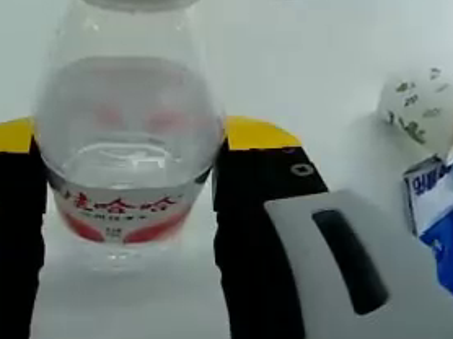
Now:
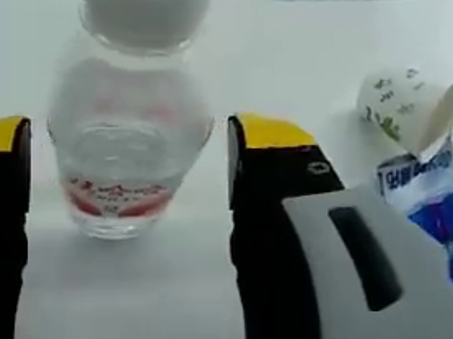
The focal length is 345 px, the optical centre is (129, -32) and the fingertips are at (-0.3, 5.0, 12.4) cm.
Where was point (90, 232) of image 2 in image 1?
[91, 263]
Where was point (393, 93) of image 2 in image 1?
[418, 97]
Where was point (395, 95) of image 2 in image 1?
[419, 98]
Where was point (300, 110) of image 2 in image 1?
[310, 116]
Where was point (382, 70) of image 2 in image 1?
[402, 71]
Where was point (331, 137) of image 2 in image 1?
[350, 144]
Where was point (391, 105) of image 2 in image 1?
[416, 109]
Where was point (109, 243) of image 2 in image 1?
[116, 276]
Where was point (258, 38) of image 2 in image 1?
[269, 42]
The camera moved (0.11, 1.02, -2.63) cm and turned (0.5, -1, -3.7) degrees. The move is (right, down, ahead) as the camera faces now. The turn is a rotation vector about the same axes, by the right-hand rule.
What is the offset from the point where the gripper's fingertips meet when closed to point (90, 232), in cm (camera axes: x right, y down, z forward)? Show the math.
Same point in image 1: (91, 263)
Lens distortion: too large to triangulate
Depth ≈ 14.2 cm
Right of the camera ≈ -2.0 cm
Down from the camera ≈ 13.9 cm
From the fingertips = (right, down, depth) − fingertips = (-2.0, 13.9, 14.2) − (-0.3, 5.0, 12.4) = (-1.7, 8.9, 1.8) cm
Would the fingertips close on that exact spot? no
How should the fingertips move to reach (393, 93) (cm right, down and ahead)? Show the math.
Same point in image 1: (418, 97)
Lens distortion: too large to triangulate
Depth ≈ 18.8 cm
Right of the camera ≈ 19.7 cm
Down from the camera ≈ 9.3 cm
From the fingertips = (right, down, depth) − fingertips = (19.7, 9.3, 18.8) − (-0.3, 5.0, 12.4) = (20.0, 4.3, 6.4) cm
Would the fingertips close on that exact spot? no
